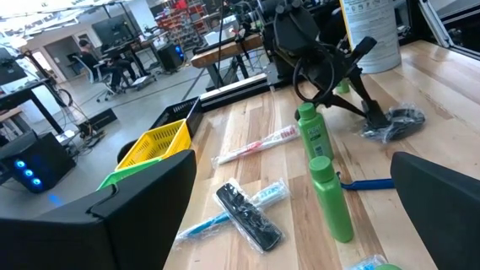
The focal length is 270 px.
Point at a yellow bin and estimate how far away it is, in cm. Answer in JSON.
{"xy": [162, 142], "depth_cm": 65.5}
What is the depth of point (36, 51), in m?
4.175
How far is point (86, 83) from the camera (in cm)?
472.1
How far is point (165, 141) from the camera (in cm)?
65.6
